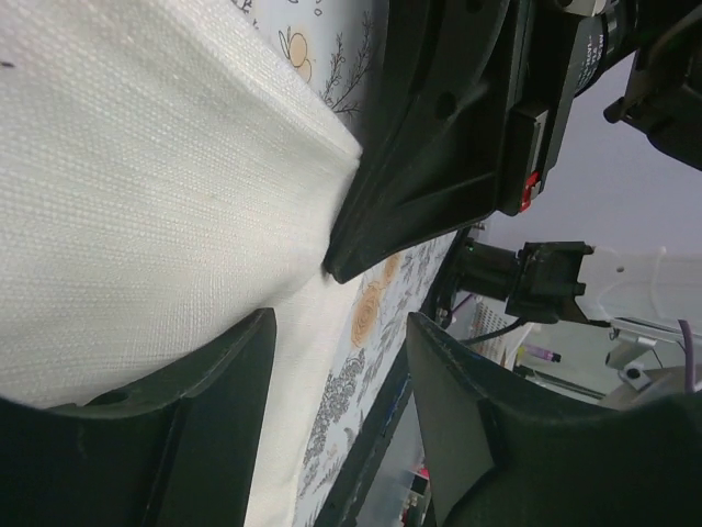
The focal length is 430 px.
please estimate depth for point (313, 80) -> 5.7 inches
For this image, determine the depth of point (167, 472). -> 2.4 inches
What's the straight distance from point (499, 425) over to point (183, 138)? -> 3.3 inches
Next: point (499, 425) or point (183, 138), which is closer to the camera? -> point (499, 425)
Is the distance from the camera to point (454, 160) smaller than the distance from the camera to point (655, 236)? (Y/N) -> Y
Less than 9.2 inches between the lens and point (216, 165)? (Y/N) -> Y
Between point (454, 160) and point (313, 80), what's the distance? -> 2.8 inches
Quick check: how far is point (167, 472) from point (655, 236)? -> 31.6 inches
